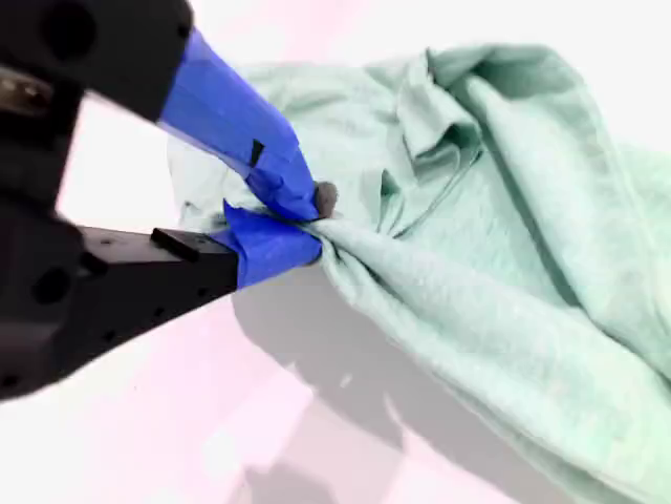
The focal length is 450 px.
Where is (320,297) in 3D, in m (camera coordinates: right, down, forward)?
(-0.018, 0.028, 0.206)

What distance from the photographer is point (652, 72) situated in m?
0.173

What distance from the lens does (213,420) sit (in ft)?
0.679

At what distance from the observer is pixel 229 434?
200 millimetres

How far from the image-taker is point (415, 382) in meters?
0.169

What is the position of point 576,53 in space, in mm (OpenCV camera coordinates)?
(90, -87, 192)

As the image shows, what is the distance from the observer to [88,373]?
265 mm

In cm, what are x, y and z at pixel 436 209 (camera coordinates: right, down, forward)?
(2.9, -1.4, 16.8)

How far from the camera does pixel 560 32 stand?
20.0cm

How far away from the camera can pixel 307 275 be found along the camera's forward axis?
21.5 centimetres

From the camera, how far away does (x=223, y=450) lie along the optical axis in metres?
0.198

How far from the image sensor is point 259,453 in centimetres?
18.9
